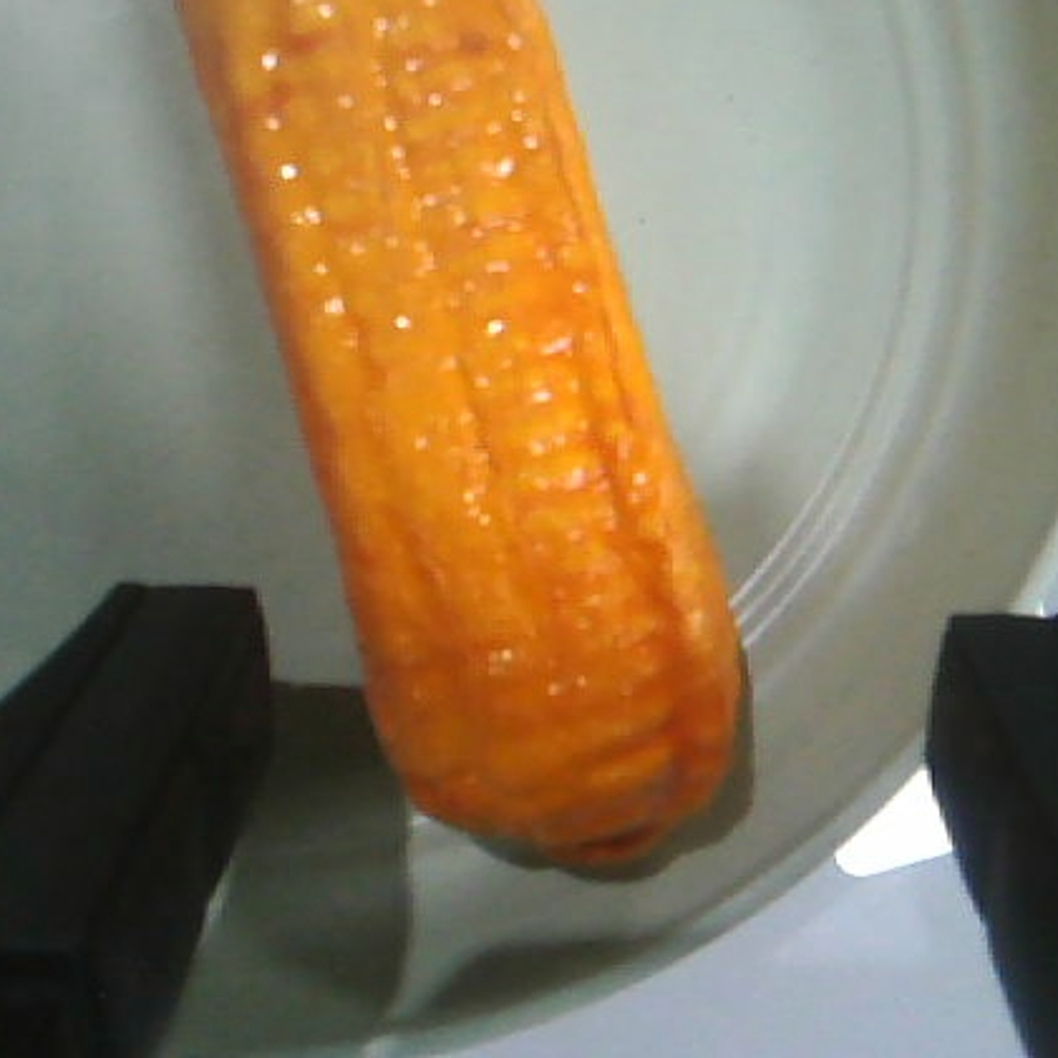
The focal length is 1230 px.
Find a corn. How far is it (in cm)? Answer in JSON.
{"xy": [525, 547], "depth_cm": 11.6}
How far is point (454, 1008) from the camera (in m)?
0.134
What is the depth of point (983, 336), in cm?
15.1
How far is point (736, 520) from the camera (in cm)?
15.7
